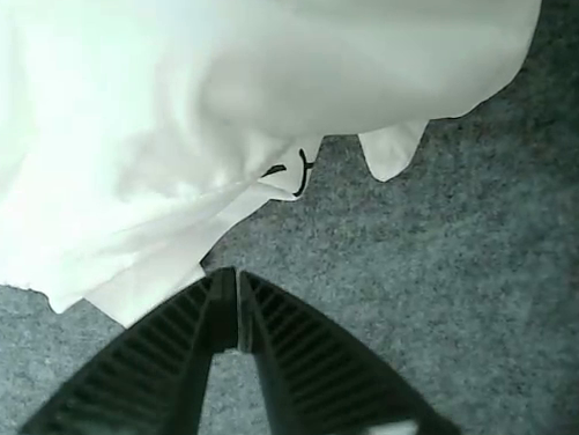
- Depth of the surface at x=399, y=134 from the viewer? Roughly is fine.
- ~18 centimetres
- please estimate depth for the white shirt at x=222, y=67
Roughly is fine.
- ~13 centimetres
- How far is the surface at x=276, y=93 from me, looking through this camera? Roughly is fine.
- ~14 centimetres
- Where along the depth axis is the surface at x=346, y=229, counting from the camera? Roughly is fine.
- ~21 centimetres
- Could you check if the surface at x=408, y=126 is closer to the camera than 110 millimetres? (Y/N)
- N
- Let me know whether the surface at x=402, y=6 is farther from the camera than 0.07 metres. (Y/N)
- Y
